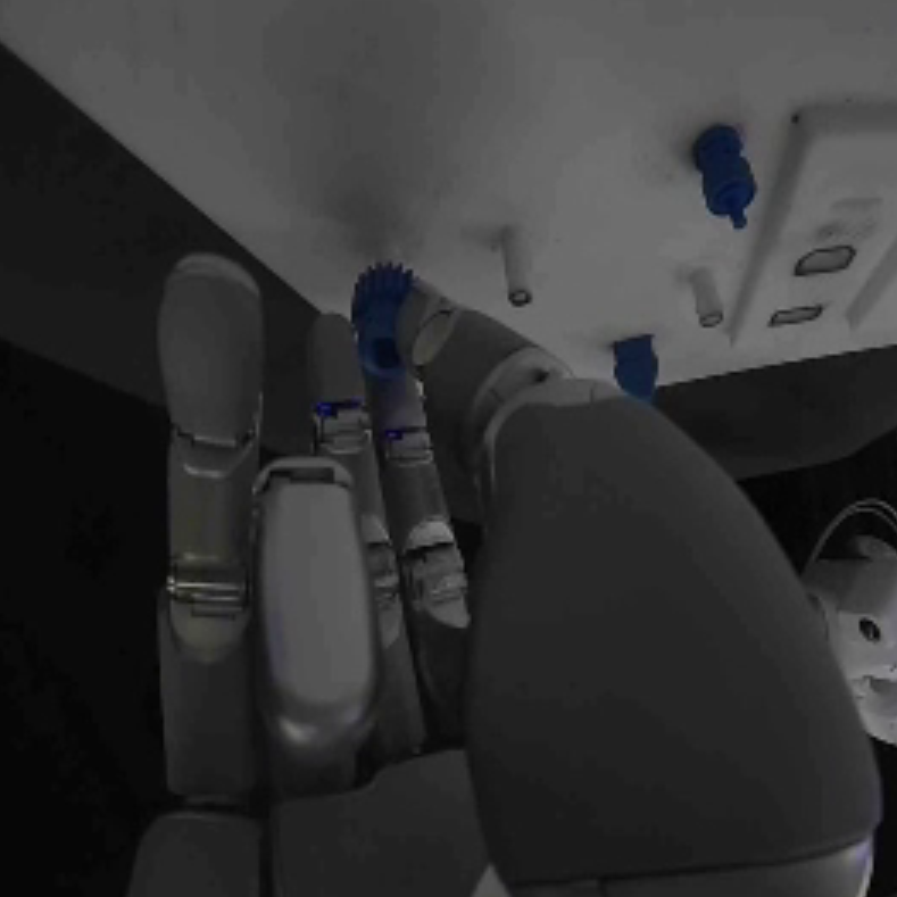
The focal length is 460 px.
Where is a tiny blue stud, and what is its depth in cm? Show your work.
Position in the image: (728, 179)
Endpoints: (711, 127), (740, 225)
Size in pixels = √((740 - 711)² + (225 - 127)²) = 102 px
Real size ≈ 2.3 cm
Distance from the camera = focal length · real size / size in pixels = 460 · 2.3 / 102 = 10.4 cm
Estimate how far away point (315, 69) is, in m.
0.077
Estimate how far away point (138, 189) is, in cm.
9.2
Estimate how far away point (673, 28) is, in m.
0.076
